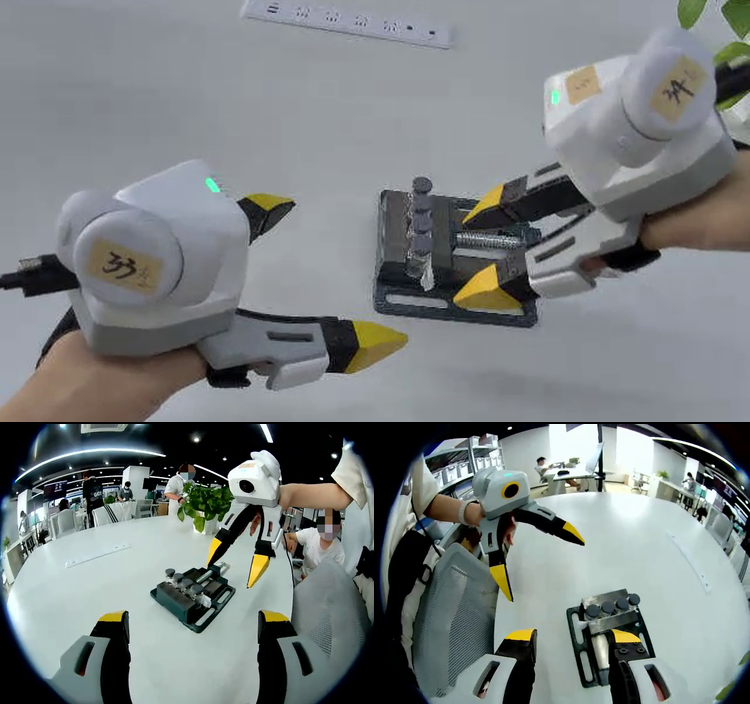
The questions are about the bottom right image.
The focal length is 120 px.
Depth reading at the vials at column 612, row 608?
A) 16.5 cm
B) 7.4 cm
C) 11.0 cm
A

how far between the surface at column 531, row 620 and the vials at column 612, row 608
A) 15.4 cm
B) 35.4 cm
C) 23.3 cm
A

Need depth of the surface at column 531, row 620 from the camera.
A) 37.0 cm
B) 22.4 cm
B

